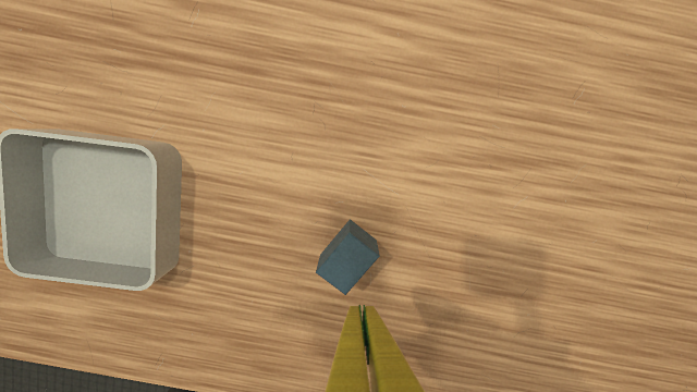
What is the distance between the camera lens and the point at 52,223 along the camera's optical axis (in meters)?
0.255

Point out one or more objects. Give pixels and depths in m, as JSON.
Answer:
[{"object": "block", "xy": [347, 257], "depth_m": 0.223}, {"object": "tray", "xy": [89, 207], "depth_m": 0.252}]

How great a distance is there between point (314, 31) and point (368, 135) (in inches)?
3.10

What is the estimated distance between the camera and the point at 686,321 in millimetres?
267

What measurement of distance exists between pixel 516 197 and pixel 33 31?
1.169ft

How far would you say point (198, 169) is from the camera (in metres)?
0.249

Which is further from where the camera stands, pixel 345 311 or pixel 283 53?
pixel 345 311

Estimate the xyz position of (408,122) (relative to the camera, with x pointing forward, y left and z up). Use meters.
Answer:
(0.241, -0.043, 0.052)

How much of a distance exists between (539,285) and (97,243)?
33.8cm

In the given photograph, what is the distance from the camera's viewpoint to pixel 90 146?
244 mm

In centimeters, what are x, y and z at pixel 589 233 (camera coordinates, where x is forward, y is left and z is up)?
(25.4, -17.9, -2.8)

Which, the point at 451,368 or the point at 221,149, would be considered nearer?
the point at 221,149

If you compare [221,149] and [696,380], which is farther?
[696,380]

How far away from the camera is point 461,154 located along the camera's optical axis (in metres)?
0.244

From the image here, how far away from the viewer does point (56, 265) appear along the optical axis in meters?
0.248

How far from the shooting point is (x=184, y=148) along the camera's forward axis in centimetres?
24.6

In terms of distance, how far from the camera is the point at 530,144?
243 millimetres

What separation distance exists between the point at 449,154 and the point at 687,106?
166 mm
